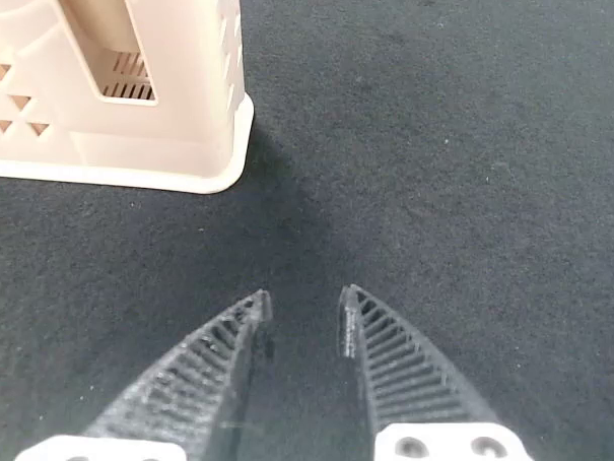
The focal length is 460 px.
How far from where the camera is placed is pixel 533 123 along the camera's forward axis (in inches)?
9.57

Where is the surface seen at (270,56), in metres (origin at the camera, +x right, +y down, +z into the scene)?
(-0.021, -0.098, 0.259)

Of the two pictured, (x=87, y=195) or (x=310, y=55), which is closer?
(x=87, y=195)

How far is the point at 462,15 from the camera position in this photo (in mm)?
278

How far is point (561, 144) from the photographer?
9.35 inches

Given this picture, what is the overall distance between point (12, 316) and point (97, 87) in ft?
0.328

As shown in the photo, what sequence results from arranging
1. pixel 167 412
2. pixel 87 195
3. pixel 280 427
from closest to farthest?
1. pixel 167 412
2. pixel 280 427
3. pixel 87 195

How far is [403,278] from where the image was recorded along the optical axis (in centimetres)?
20.3

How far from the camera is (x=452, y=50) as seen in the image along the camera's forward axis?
0.265 meters

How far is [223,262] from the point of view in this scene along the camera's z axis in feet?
0.666

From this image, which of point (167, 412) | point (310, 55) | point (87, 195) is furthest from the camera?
point (310, 55)

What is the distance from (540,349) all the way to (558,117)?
0.417 ft

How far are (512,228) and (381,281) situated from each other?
2.67 inches

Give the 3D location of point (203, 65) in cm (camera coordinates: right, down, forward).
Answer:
(-3.8, -6.1, 17.0)

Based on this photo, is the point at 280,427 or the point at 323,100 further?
the point at 323,100

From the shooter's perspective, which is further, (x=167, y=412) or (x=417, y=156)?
(x=417, y=156)

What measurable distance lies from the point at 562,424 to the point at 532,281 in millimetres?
58

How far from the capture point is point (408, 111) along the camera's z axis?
244 millimetres

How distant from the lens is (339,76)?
0.833ft

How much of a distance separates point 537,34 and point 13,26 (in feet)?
0.879

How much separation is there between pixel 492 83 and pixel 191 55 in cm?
17.0

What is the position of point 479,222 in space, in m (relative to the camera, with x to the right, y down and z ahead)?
(0.080, -0.004, 0.216)

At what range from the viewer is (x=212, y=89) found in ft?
0.597
